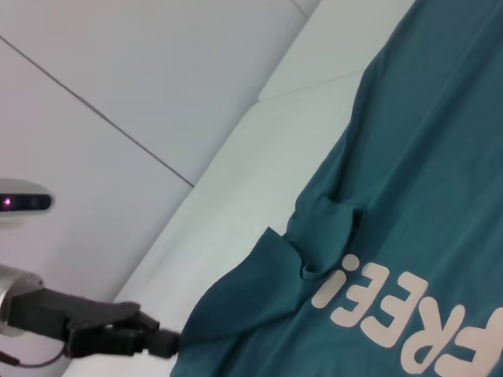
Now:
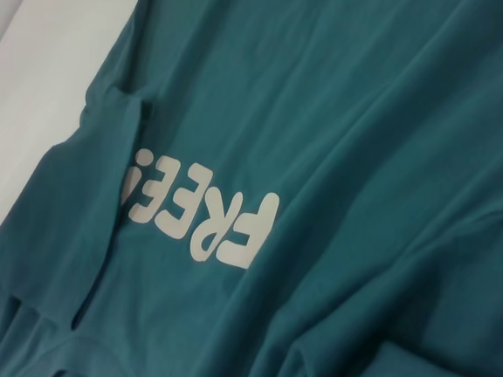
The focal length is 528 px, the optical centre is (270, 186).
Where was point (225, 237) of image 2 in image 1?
[445, 351]
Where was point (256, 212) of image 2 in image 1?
[483, 327]
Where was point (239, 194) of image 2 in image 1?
[460, 306]
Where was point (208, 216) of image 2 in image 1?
[422, 327]
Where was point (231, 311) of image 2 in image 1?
out of view
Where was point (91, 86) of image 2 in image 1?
[301, 196]
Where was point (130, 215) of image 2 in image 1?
[332, 318]
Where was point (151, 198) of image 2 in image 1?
[356, 303]
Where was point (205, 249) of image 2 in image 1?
[419, 361]
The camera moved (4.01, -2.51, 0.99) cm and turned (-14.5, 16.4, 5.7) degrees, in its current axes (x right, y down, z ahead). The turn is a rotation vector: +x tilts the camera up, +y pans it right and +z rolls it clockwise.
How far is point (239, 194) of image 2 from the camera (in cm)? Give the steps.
In image 1: (460, 306)
Lens distortion: small
With the camera's turn undone = (460, 306) rotated by (14.5, -16.4, -5.7) degrees = (302, 156)
Parallax in x = 302 - 239 = 63 px
Pixels from centre = 302 - 270 = 32 px
Depth = (focal length * move right - pixels from centre * move ahead) / parallax = (528 * 4.01 - 32 * 0.99) / 63 = (2117.28 - 31.68) / 63 = 2085.6 / 63 = 33.1 cm
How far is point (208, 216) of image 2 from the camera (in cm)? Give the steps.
In image 1: (422, 327)
Lens distortion: small
With the camera's turn undone = (422, 327) rotated by (14.5, -16.4, -5.7) degrees = (270, 179)
Parallax in x = 270 - 208 = 62 px
Pixels from centre = 270 - 270 = 0 px
Depth = (focal length * move right - pixels from centre * move ahead) / parallax = (528 * 4.01 - 0 * 0.99) / 62 = (2117.28 - 0) / 62 = 2117.28 / 62 = 34.1 cm
